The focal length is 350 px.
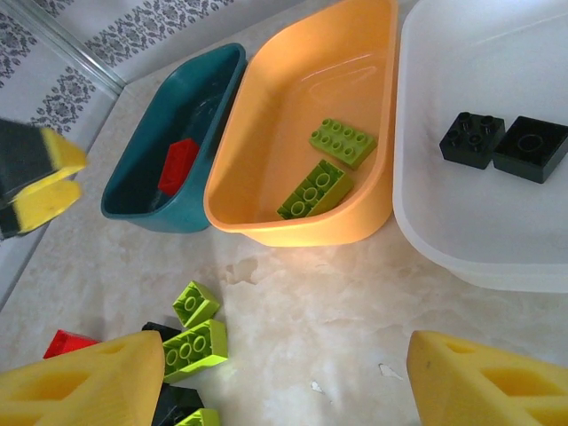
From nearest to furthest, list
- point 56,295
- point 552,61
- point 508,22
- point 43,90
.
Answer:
point 552,61, point 508,22, point 56,295, point 43,90

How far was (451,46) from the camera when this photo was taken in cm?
30.0

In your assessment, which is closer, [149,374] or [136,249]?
[149,374]

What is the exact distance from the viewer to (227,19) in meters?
0.610

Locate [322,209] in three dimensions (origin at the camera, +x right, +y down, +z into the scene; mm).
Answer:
(32, -6, 291)

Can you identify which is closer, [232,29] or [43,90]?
[232,29]

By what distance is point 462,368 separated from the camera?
0.069m

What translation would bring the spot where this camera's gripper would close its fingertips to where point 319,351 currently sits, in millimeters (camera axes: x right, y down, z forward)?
(26, 63, 161)

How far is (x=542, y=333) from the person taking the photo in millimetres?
190

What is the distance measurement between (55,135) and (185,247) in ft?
0.573

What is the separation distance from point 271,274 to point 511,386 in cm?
24.8

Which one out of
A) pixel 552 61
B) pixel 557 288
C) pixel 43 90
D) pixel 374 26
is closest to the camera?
pixel 557 288

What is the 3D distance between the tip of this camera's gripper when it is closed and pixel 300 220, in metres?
0.146

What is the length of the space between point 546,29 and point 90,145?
81.0 centimetres

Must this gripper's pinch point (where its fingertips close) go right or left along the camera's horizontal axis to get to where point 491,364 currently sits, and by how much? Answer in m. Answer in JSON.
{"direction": "right", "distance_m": 0.042}

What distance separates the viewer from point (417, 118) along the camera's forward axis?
0.255 meters

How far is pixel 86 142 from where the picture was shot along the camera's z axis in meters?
0.782

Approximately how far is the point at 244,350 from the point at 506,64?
0.315 m

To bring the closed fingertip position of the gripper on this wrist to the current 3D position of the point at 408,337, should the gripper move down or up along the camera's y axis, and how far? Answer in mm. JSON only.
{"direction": "down", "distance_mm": 43}

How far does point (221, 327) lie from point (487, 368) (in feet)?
0.861

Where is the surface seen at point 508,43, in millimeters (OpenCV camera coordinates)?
(184, -142, 284)

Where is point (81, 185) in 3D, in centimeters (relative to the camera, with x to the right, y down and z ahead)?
(-38.8, -6.1, 66.2)

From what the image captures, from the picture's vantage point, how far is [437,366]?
7.7 centimetres

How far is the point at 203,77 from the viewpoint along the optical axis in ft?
1.596

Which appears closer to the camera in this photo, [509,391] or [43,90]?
[509,391]

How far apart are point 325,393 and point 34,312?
497 millimetres

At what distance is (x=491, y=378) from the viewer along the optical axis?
0.070m
